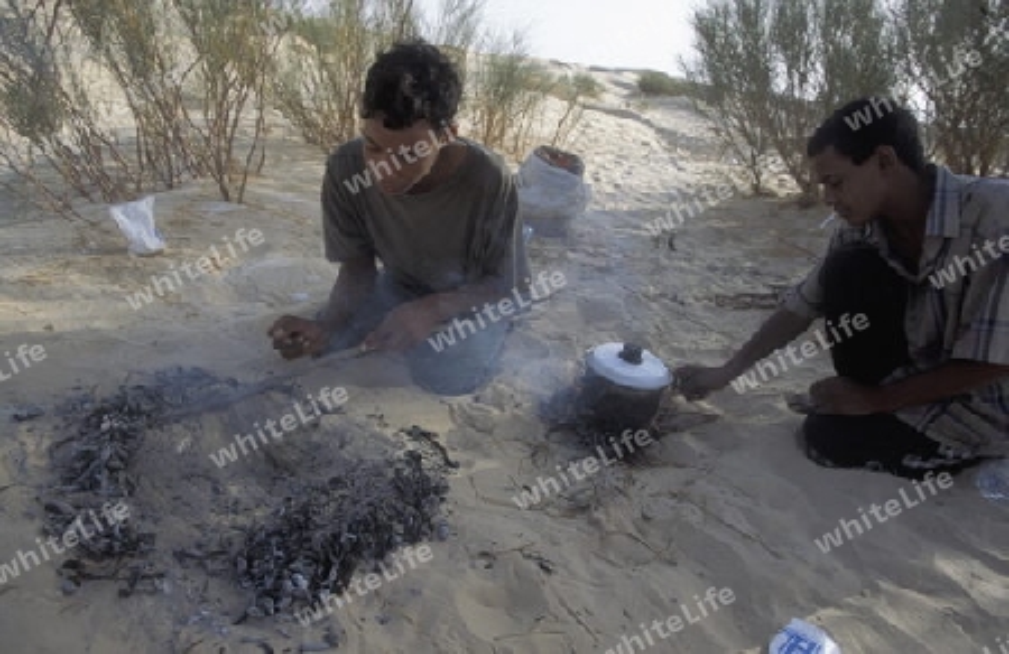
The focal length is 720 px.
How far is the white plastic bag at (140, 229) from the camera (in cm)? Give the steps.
Endpoints: (131, 201), (146, 256)
Real size ≈ 30.0 cm
Apparent size = sqrt((146 - 131)^2 + (256 - 201)^2) = 57 px
Distance from the camera = focal length * real size / apparent size = 720 * 30.0 / 57 = 378.9 cm
